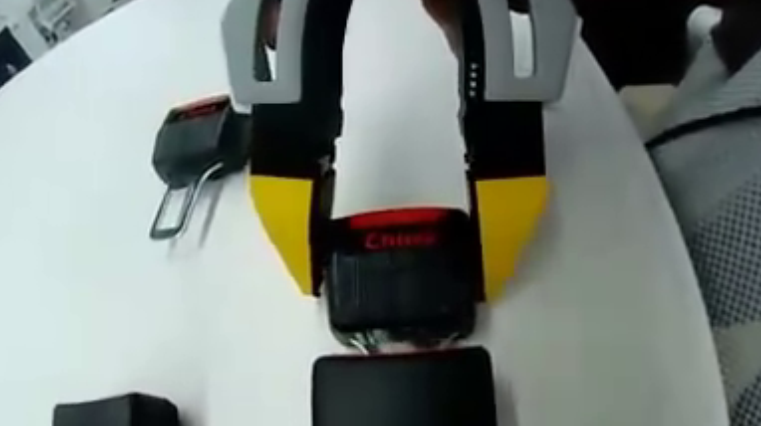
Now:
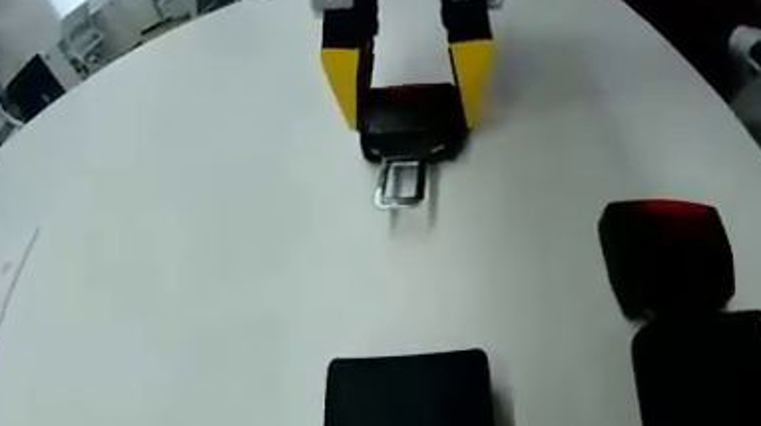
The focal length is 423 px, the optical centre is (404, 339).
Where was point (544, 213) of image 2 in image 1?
hidden
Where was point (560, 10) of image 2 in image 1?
out of view
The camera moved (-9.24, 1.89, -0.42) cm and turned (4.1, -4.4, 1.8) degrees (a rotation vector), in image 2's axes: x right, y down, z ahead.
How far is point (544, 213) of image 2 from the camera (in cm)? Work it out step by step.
In image 1: hidden, so can't triangulate
Estimated depth: about 17.3 cm
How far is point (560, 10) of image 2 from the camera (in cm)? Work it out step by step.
In image 1: out of view, so can't triangulate
Estimated depth: about 26.6 cm
